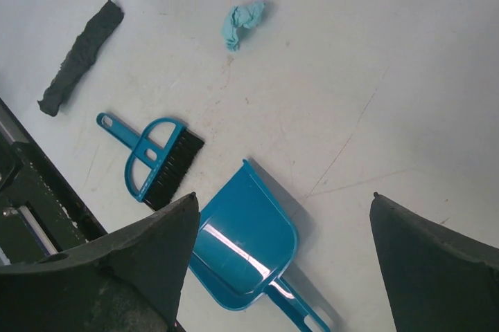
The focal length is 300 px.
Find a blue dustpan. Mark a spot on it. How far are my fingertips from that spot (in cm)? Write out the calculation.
Where the fingertips would meet: pixel (284, 200), depth ≈ 14.9 cm
Blue dustpan: pixel (244, 250), depth ≈ 32.0 cm
Ahead = object depth − fingertip depth = 32.0 − 14.9 = 17.1 cm
Right of the fingertips ≈ -4.4 cm
Down from the fingertips ≈ 7.4 cm
Distance = √(ahead² + right² + down²) = √(17.1² + (-4.4)² + 7.4²) = 19.1 cm
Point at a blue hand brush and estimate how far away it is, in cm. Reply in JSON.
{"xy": [169, 165], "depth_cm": 35.4}
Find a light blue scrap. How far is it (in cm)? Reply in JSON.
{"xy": [244, 15], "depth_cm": 32.1}
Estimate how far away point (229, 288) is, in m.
0.32
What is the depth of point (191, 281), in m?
0.34
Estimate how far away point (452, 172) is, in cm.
27.0
